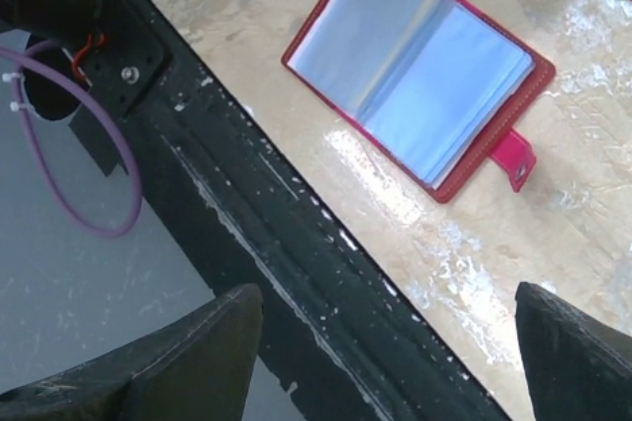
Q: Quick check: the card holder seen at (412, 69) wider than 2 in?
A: yes
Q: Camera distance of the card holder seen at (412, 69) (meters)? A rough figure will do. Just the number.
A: 0.33
